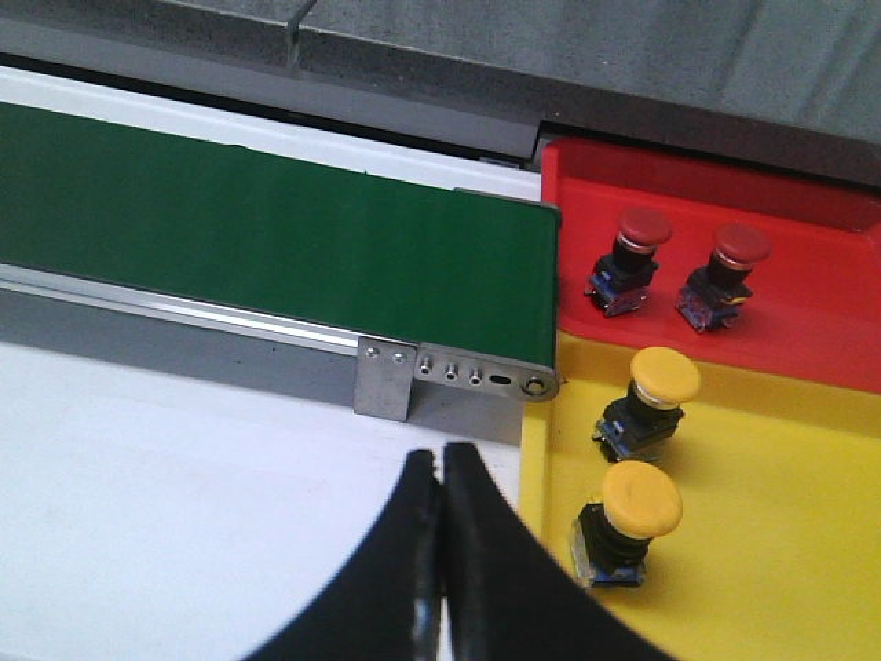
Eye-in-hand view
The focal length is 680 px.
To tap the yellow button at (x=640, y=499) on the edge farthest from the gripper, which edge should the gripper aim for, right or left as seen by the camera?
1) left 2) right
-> 2)
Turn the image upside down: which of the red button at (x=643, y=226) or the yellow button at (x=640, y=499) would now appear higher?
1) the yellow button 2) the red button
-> 1)
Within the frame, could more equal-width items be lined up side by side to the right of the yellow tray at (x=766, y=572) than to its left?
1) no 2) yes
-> 1)
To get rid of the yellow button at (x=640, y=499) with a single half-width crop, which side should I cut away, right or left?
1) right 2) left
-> 1)
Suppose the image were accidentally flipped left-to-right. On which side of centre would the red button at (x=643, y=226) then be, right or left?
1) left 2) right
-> 1)
